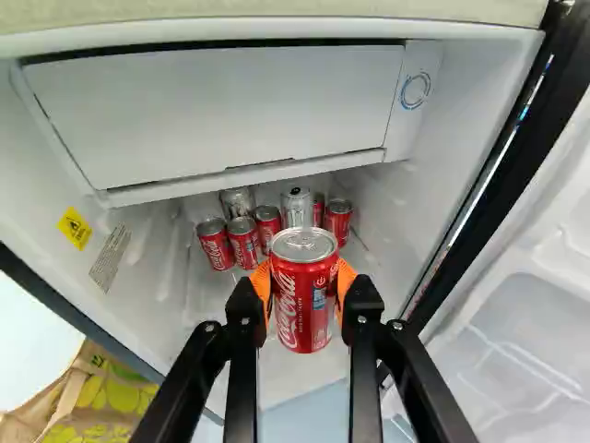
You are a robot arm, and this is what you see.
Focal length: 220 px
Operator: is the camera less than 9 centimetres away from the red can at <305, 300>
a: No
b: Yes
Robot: a
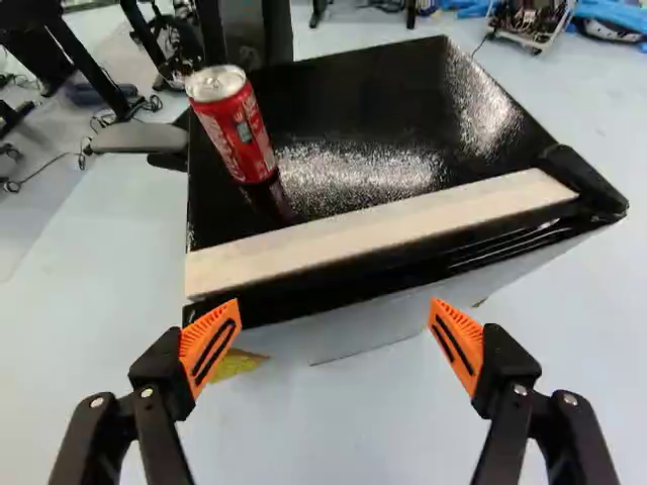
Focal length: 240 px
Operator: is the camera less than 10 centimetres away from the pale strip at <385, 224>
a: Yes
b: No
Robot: b
